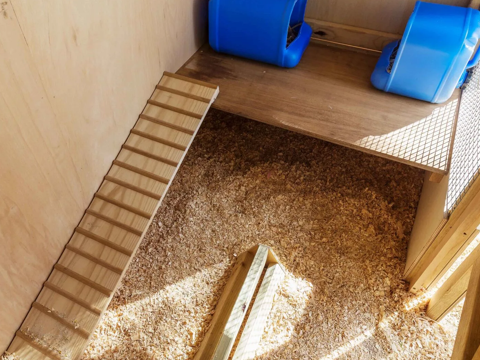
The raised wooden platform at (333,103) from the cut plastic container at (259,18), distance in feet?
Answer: 1.1
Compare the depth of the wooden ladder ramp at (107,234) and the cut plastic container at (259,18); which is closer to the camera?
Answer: wooden ladder ramp
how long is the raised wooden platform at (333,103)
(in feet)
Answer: 2.8
